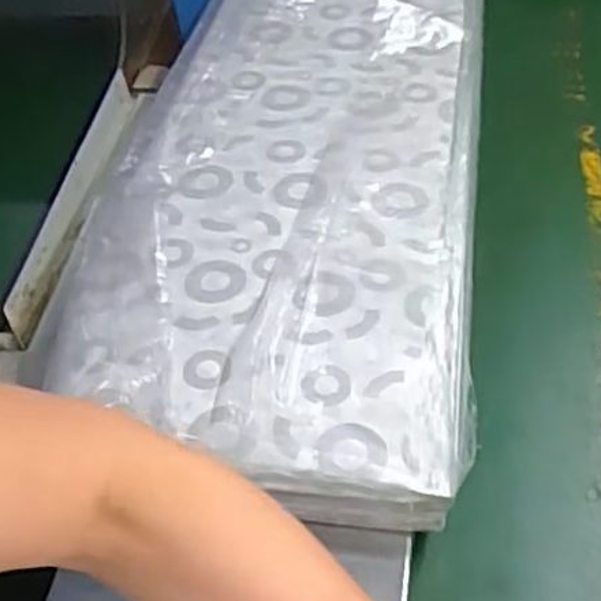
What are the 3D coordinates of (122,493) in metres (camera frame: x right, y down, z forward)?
(-0.071, 0.078, 0.332)

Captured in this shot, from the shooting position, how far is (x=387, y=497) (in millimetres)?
541

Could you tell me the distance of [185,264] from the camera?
0.694 metres

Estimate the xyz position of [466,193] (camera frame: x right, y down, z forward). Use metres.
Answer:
(0.140, -0.090, 0.705)

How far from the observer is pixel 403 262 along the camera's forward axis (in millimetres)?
675

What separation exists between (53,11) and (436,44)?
0.611m

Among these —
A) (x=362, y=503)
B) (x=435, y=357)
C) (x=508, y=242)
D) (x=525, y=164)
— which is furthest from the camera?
(x=525, y=164)

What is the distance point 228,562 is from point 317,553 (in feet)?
0.128

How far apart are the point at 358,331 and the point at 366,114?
0.979 ft

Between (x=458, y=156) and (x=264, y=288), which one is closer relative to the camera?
(x=264, y=288)

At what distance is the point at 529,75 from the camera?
3.558 feet

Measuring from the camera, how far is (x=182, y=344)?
2.069 feet

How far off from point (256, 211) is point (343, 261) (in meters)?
0.107

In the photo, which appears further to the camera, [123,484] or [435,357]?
[435,357]

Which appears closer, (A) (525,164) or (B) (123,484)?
(B) (123,484)

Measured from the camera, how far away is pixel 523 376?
2.265 ft

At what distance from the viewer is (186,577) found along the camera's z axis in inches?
13.06

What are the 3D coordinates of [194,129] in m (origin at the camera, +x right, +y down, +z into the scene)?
(-0.104, -0.168, 0.828)

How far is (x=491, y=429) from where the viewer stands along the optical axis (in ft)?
2.171

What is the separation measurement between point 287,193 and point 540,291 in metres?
0.243

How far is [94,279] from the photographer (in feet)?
2.237

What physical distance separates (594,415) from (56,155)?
3.517 ft

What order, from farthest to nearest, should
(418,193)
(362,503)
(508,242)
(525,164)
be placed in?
(525,164), (508,242), (418,193), (362,503)
